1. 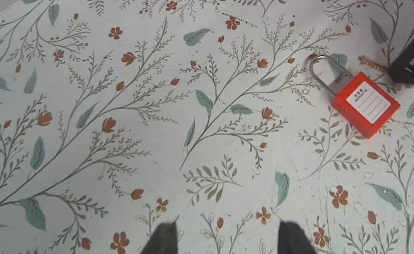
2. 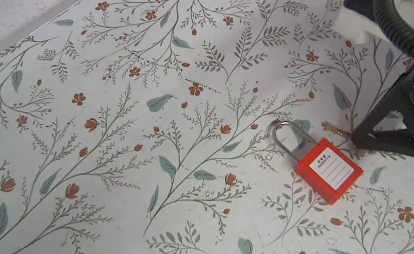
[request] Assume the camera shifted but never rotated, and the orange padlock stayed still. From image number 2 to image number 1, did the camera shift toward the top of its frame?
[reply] No.
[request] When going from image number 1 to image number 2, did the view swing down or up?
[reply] Up.
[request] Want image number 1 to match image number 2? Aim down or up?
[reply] Up.
